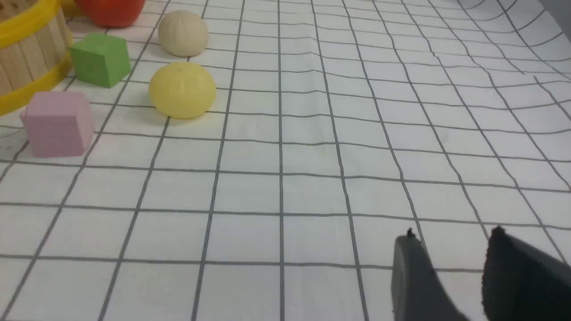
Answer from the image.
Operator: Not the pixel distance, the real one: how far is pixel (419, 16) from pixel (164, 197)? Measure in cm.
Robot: 49.5 cm
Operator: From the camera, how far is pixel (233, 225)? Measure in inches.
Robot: 11.0 in
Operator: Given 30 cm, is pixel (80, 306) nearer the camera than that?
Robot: yes
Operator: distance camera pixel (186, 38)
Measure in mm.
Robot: 428 mm
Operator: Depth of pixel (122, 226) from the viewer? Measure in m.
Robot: 0.270 m
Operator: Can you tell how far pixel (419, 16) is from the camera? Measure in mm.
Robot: 613 mm
